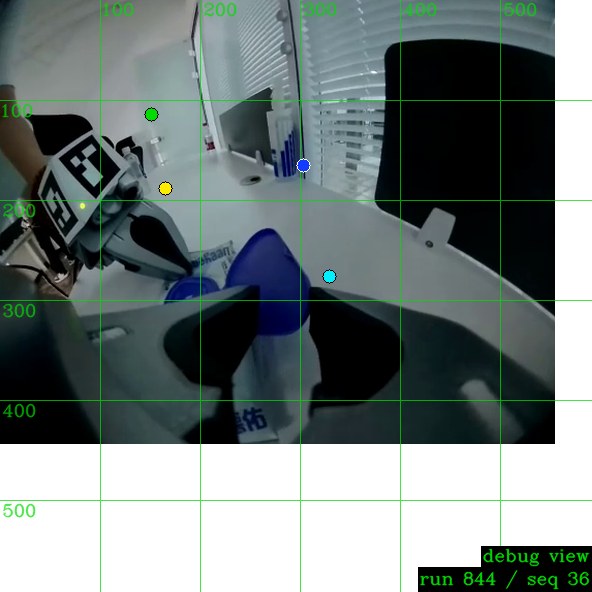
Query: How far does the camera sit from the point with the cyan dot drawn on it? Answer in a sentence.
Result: The scene depth at the point with the cyan dot drawn on it is 17.1 centimeters.
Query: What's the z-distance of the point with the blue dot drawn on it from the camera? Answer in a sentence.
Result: The point with the blue dot drawn on it lies at roughly 39.6 centimeters from the camera.
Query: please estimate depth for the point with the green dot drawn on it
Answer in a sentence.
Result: The range from the camera to the point with the green dot drawn on it is 140.0 centimeters.
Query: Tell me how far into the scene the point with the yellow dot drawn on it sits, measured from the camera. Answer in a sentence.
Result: The point with the yellow dot drawn on it lies at roughly 53.1 centimeters from the camera.
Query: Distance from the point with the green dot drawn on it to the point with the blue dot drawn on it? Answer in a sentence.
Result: The distance separating the point with the blue dot drawn on it and the point with the green dot drawn on it is roughly 229.0 centimeters.
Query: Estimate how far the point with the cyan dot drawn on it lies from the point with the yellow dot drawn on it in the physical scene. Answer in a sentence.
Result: The distance from the point with the yellow dot drawn on it to the point with the cyan dot drawn on it is 64.1 centimeters.
